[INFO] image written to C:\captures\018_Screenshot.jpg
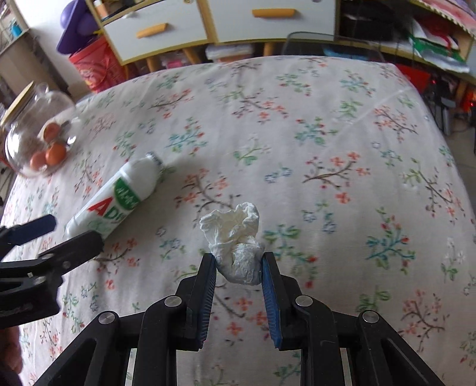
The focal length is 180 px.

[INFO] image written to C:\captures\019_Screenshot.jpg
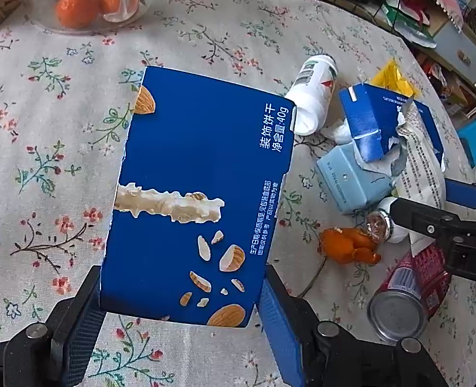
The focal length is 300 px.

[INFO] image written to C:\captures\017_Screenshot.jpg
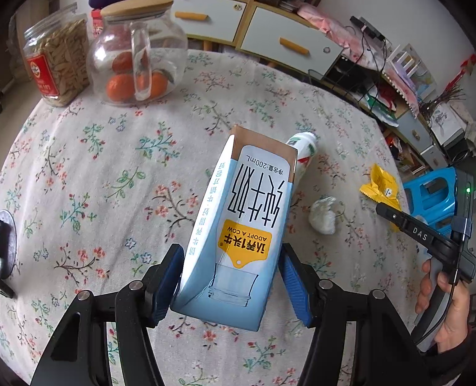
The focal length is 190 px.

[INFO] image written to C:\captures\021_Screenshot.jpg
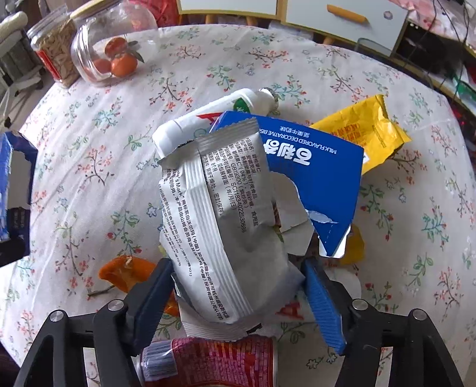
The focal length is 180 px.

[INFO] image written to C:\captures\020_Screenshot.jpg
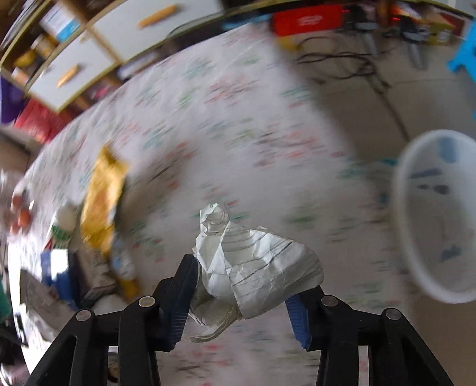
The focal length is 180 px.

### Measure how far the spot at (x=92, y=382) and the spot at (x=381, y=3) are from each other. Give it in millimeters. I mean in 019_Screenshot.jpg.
Around 1228 mm.

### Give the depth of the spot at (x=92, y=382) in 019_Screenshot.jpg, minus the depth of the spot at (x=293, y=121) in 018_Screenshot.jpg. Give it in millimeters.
-70 mm.

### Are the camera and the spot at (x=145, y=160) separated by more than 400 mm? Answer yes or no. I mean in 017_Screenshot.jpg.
No.

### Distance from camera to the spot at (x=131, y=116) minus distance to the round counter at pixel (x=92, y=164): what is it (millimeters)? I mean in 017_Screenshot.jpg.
Around 34 mm.

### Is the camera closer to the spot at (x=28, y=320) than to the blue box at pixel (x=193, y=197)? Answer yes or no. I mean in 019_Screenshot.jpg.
No.

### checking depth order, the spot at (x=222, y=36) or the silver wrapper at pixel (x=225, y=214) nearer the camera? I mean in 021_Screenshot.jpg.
The silver wrapper at pixel (x=225, y=214).

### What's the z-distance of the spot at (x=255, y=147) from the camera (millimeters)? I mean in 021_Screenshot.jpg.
Around 86 mm.

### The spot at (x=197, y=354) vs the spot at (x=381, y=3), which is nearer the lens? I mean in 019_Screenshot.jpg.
The spot at (x=197, y=354).

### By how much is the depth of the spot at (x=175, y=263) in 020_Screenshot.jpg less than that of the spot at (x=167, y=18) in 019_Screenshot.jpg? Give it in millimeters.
79 mm.

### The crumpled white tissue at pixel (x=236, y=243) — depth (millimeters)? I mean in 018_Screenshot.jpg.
Around 119 mm.

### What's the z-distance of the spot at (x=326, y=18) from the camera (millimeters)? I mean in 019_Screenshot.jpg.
Around 380 mm.

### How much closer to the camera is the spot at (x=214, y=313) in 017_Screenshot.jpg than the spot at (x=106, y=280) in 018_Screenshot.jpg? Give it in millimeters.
82 mm.

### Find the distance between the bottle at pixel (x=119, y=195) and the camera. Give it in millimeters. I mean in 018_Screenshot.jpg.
Around 159 mm.

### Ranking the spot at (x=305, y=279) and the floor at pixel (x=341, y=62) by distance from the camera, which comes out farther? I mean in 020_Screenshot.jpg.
The floor at pixel (x=341, y=62).

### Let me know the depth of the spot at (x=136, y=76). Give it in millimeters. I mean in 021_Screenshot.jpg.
Around 251 mm.

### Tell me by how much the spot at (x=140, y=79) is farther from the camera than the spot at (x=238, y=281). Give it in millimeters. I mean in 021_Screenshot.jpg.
Around 165 mm.

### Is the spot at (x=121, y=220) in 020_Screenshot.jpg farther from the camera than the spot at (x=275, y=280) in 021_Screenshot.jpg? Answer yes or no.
Yes.

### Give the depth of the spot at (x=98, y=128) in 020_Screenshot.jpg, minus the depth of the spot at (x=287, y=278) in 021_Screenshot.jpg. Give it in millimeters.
186 mm.

